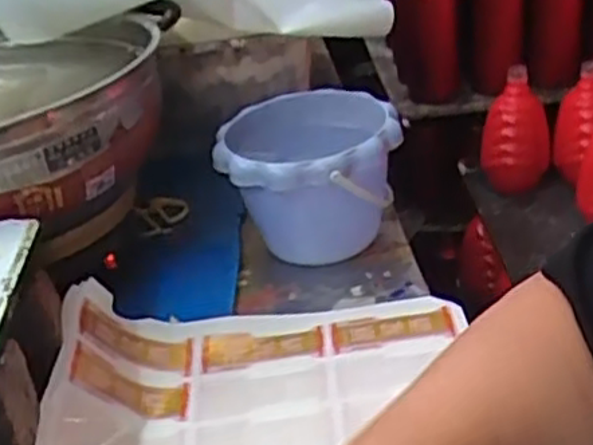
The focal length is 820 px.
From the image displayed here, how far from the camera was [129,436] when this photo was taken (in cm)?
54.4

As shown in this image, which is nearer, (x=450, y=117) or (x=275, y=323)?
(x=275, y=323)

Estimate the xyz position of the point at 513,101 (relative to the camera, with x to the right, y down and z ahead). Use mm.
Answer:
(298, -167, 1119)

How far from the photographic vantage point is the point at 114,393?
22.16 inches

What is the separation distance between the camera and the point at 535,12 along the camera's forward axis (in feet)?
4.023

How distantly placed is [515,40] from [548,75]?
77 mm

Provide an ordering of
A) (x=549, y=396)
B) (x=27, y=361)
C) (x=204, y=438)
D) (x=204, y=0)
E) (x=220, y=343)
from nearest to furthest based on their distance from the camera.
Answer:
(x=549, y=396)
(x=27, y=361)
(x=204, y=438)
(x=220, y=343)
(x=204, y=0)

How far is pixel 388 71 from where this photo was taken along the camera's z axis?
1.562 m

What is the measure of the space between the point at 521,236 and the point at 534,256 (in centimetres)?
5.4

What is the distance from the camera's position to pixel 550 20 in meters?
1.219

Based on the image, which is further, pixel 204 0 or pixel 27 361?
pixel 204 0

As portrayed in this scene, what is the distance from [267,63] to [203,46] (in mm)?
71

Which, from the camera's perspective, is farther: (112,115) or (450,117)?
(450,117)

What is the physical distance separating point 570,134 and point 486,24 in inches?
9.58

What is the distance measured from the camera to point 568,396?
1.104ft

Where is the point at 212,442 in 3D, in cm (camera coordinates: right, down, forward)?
(-5.6, 14.7, 54.3)

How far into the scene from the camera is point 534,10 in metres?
1.225

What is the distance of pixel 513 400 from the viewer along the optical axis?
31.6 centimetres

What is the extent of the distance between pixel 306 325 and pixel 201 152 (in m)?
0.445

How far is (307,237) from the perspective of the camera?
27.22 inches

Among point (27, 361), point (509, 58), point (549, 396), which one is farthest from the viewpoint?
point (509, 58)

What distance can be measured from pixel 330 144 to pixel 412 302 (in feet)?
0.667

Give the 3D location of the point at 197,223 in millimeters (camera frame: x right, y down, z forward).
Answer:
(-99, 1, 826)
